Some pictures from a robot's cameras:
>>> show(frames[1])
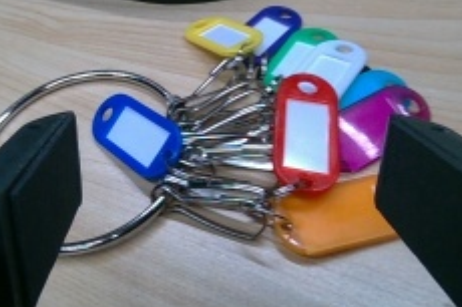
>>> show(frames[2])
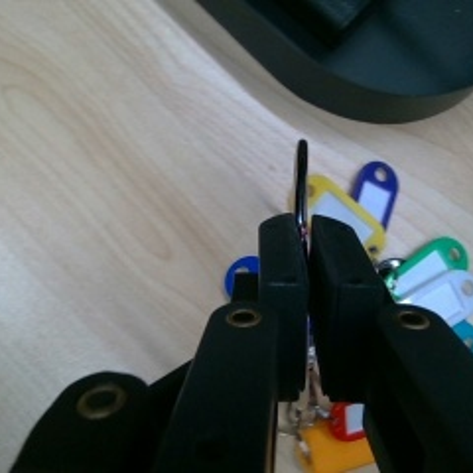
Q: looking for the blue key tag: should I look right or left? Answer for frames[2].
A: right
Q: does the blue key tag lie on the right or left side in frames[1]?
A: left
